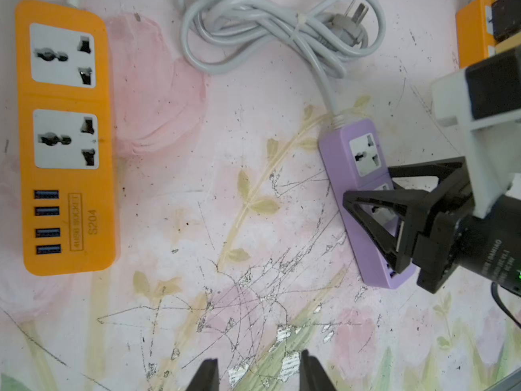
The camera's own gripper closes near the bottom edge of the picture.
Operator: Up-down offset from the TCP line to the socket at column 62, row 48, per the wrist camera?
Robot: 10.4 centimeters up
Operator: Which side would I find the socket at column 62, row 48 on relative to my fingers, left or right?
Robot: left
Operator: How far forward along the gripper's pointing direction does the socket at column 62, row 48 sit relative to the gripper's fingertips?
Robot: 13.6 centimeters
